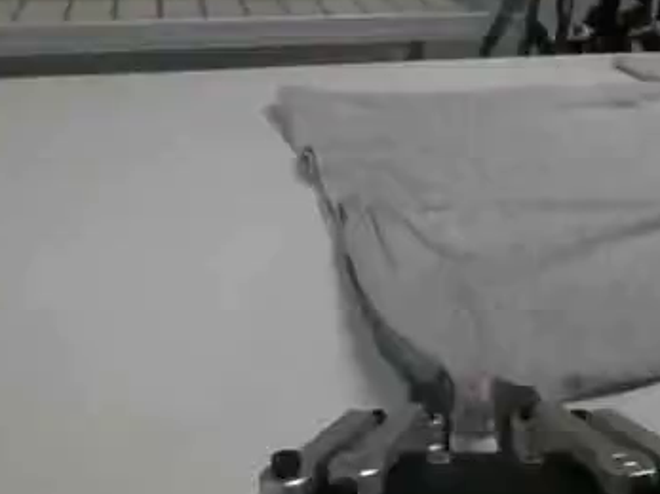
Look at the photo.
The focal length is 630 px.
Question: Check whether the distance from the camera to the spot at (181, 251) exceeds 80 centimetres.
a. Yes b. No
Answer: b. No

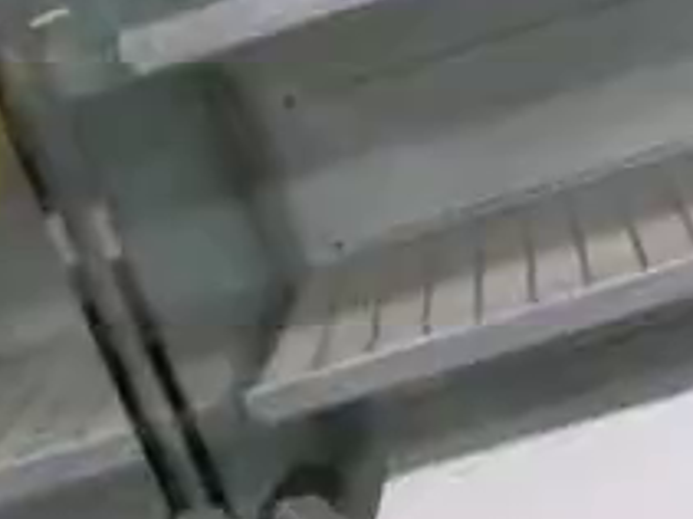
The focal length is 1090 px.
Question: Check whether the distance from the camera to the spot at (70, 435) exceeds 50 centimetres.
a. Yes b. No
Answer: a. Yes

